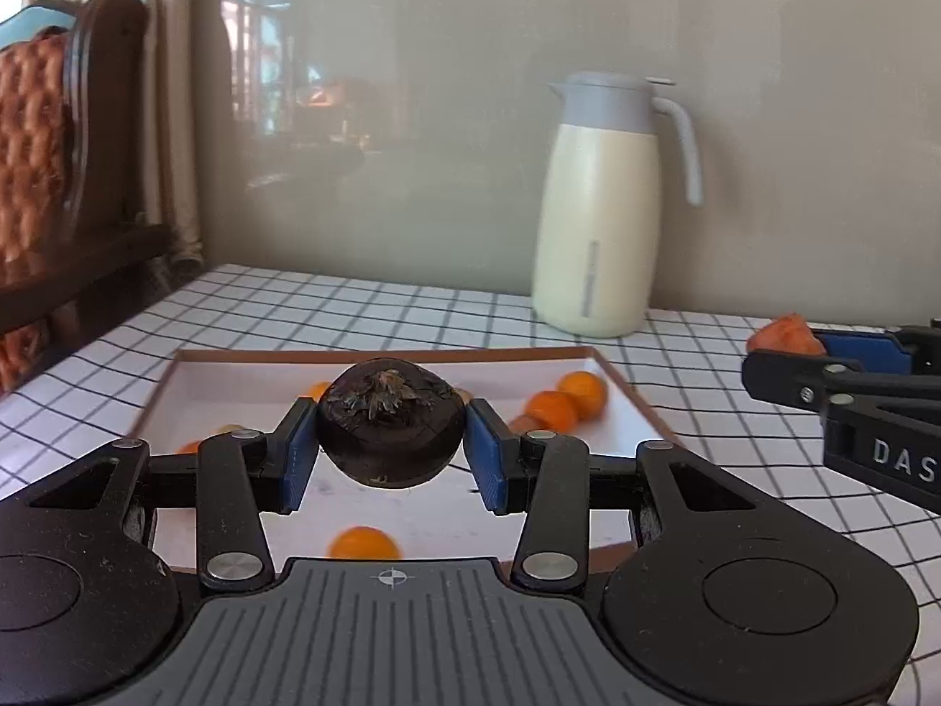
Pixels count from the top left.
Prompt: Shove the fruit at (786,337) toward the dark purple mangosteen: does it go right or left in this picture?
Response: left

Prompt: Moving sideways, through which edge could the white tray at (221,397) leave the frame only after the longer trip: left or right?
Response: right

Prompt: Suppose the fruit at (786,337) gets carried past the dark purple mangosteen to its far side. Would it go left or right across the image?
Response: left

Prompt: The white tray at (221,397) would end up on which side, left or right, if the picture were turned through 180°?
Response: right

